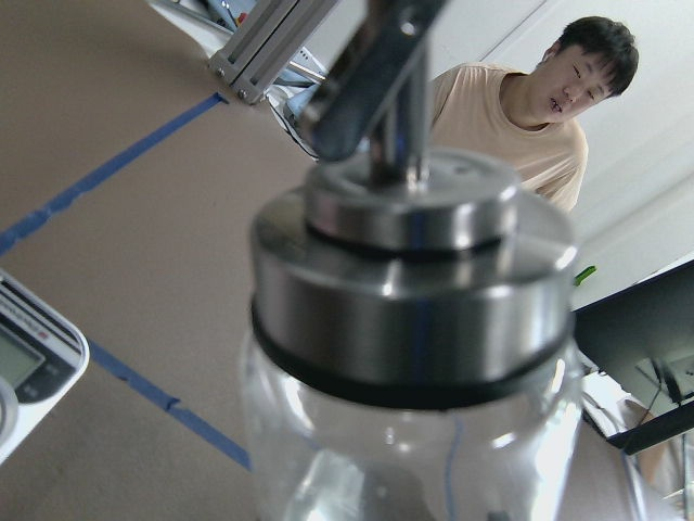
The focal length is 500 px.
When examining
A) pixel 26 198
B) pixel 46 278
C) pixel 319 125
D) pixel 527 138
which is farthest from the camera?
pixel 527 138

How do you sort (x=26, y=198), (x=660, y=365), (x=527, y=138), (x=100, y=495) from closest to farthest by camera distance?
(x=100, y=495), (x=26, y=198), (x=660, y=365), (x=527, y=138)

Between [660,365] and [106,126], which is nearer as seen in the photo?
[106,126]

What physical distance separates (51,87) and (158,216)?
12.6 centimetres

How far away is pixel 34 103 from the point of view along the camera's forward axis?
35.3 centimetres

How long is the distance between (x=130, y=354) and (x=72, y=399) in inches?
1.75

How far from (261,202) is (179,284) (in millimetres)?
157

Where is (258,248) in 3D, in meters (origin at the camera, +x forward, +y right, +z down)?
(0.311, -0.056, -0.007)

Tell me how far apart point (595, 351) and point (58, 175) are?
846 millimetres

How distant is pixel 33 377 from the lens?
22.7cm

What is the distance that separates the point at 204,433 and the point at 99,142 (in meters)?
0.23

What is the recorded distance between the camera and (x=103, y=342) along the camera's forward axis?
285 mm

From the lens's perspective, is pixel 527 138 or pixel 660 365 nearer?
pixel 660 365

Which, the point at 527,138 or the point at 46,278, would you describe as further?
the point at 527,138

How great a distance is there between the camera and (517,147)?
1301 mm

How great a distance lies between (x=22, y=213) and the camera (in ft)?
0.97

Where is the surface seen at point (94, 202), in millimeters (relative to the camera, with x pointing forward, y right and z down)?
(340, -172, -38)

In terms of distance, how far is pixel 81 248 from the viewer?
31.2 cm

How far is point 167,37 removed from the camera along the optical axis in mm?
540

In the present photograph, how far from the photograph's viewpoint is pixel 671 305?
77.8cm

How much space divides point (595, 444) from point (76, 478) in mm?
737

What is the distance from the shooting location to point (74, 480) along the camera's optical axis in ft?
0.76

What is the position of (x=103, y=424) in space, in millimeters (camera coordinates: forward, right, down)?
(257, -126, 85)
